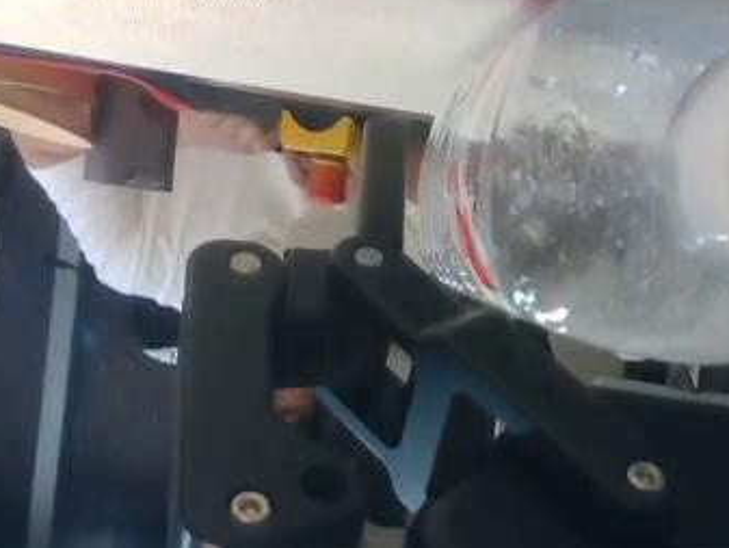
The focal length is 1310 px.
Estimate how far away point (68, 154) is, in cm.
167.8
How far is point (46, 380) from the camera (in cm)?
424.0
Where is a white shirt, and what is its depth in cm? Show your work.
Position in the image: (137, 235)
Edge pixels: (77, 238), (303, 214)
Size in pixels = √((303 - 77)² + (238 - 214)²) = 227 px
Actual size ≈ 30.4 cm
Depth = focal length · actual size / size in pixels = 1310 · 30.4 / 227 = 175.4 cm
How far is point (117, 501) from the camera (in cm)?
445.1
